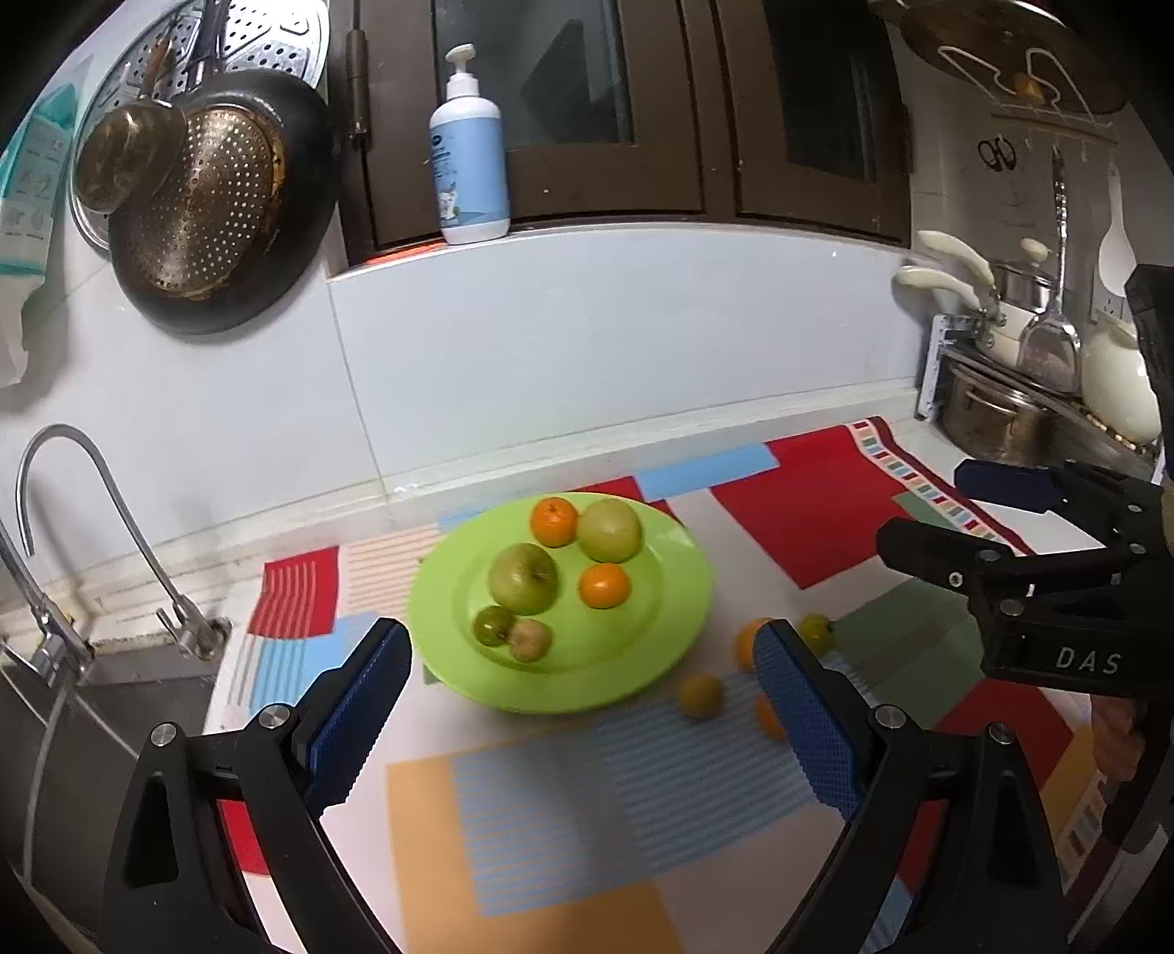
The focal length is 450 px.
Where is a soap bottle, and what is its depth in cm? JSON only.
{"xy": [467, 124], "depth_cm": 25.2}
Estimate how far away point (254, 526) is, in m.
0.36
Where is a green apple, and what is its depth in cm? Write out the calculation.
Pixel: (523, 574)
Endpoints: (488, 578), (558, 578)
Span in the image = 558 - 488 = 70 px
Actual span ≈ 4.7 cm
Distance from the camera = focal length × actual span / span in the image = 450 × 4.7 / 70 = 30.2 cm
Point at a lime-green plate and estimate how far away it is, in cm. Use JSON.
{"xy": [605, 654], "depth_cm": 27.5}
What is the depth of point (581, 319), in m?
0.36
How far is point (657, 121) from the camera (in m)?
0.33
